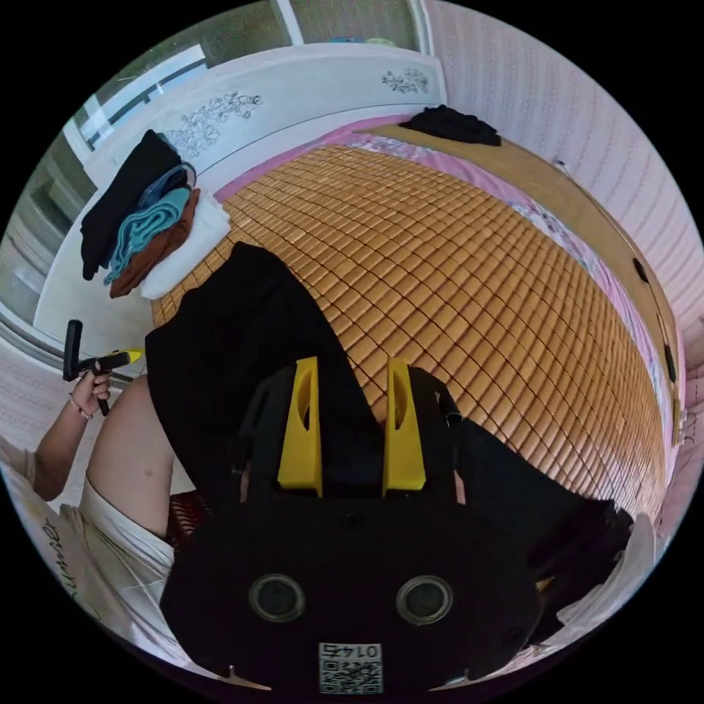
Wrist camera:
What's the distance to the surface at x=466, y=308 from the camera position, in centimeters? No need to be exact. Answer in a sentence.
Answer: The surface at x=466, y=308 appears at a camera distance of 25 centimetres.
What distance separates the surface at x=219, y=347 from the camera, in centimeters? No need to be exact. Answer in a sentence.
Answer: The distance from the camera to the surface at x=219, y=347 comes out to 27 centimetres.
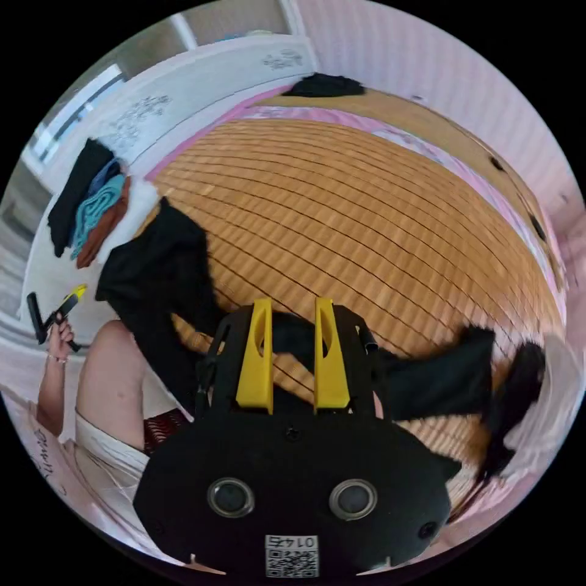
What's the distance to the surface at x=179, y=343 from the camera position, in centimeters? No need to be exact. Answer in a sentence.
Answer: The surface at x=179, y=343 appears at a camera distance of 24 centimetres.
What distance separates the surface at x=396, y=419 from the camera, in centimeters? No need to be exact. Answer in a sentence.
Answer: The distance from the camera to the surface at x=396, y=419 comes out to 18 centimetres.
